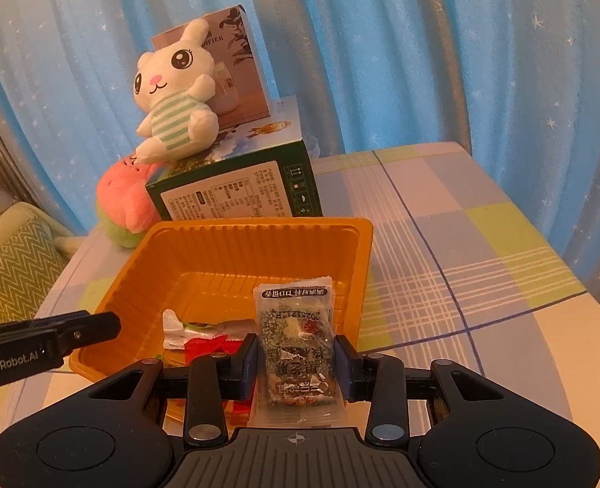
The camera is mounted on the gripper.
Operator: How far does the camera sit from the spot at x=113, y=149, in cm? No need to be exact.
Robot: 83 cm, roughly.
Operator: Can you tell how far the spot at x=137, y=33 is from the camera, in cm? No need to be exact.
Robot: The camera is 56 cm from the spot at x=137, y=33.
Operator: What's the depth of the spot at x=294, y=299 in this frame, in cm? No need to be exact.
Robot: 15 cm.
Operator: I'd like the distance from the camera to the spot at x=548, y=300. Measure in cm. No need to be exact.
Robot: Around 24 cm.
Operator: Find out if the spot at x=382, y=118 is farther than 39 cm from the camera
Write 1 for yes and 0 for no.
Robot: 1
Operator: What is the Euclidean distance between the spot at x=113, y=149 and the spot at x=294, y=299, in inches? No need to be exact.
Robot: It's about 38 in.
